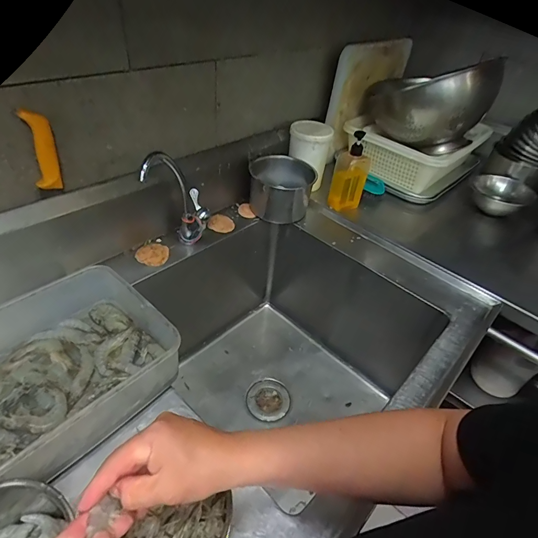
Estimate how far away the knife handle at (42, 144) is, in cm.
60.7
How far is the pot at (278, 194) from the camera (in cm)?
94.8
